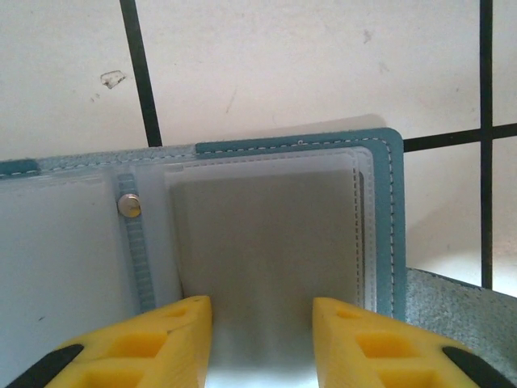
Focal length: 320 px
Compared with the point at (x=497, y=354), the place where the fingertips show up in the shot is higher.
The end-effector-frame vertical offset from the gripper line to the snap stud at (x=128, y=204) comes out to 3 cm up.
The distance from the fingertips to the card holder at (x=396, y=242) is 5 cm.
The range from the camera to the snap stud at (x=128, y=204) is 9 cm.
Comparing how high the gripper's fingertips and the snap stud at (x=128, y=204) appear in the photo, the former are lower.
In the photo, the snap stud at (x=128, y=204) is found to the left of the gripper.
